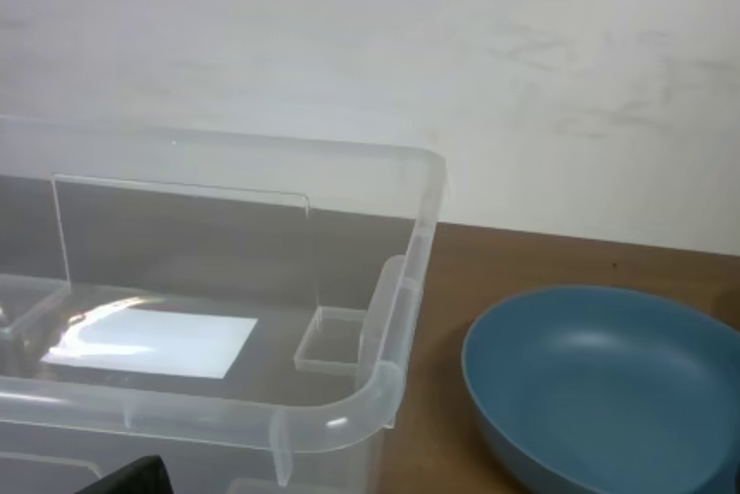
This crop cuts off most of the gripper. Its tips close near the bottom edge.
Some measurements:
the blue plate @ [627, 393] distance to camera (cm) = 38
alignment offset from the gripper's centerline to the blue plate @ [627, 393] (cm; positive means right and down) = [12, 15]
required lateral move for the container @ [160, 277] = left
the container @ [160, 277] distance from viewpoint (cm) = 44
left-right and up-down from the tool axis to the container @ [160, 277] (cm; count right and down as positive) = [-23, 11]
